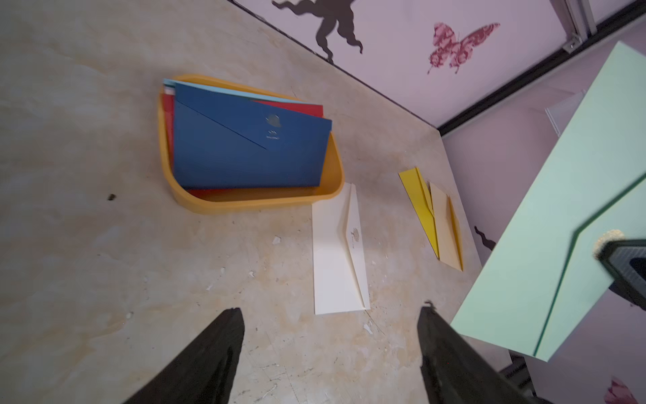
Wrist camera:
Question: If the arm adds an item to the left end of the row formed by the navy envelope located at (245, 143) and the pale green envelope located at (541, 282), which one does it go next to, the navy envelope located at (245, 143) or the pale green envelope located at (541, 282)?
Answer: the navy envelope

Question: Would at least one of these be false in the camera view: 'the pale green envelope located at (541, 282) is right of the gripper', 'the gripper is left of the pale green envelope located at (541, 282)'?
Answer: no

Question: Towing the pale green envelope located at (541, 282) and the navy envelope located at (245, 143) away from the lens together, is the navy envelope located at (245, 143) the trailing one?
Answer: no

